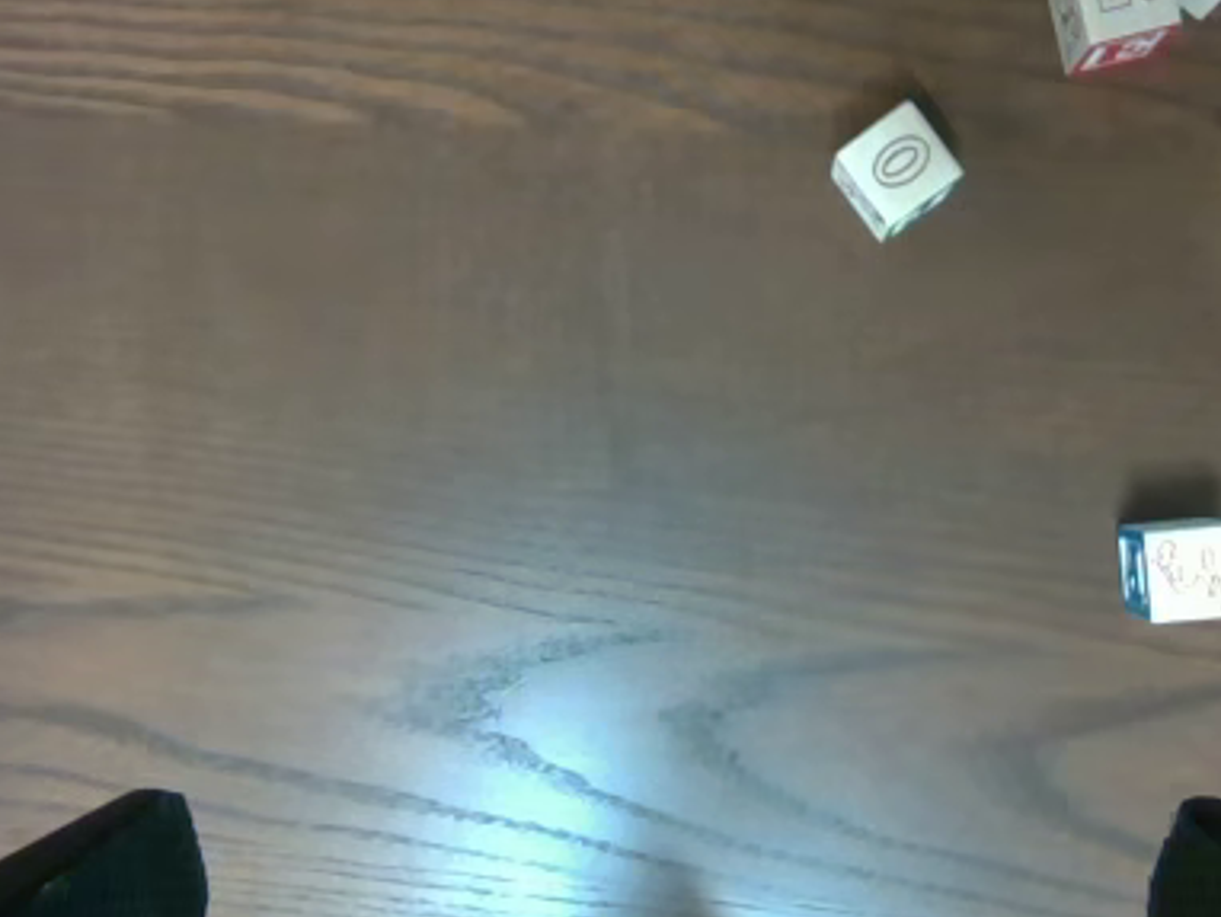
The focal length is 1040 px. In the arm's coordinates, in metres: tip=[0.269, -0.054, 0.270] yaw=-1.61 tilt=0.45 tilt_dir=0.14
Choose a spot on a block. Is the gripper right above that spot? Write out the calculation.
Block: at (896, 174)
Where the gripper would land: (730, 564)
Error right in the picture ≈ 0.054 m
Error up in the picture ≈ 0.130 m
Picture right, in the arm's axes = (cos(yaw), sin(yaw)) = (cos(-1.61), sin(-1.61)) = (-0.039, -0.999)
Picture up, in the arm's axes = (-sin(yaw), cos(yaw)) = (0.999, -0.039)
Move = error right × picture right + error up × picture up = 0.054 × (-0.039, -0.999) + 0.130 × (0.999, -0.039) = (0.128, -0.059) m
Target = tip + move = (0.269, -0.054) + (0.128, -0.059) = (0.397, -0.113) m
Distance to move = √(0.128² + (-0.059)²) = 0.141 m
Lined up (within 0.02 m)? 0.141 ≥ 0.02, so no
